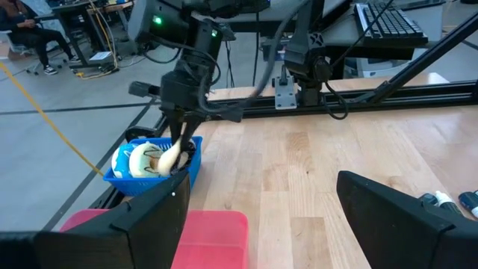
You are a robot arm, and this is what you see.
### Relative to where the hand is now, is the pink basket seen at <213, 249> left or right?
Left.

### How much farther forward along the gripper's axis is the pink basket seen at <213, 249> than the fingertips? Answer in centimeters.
16.7 centimeters.

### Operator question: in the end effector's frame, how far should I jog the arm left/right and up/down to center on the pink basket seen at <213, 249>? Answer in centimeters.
Left by 4.9 centimeters and down by 20.6 centimeters.

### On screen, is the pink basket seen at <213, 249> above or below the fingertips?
Below.

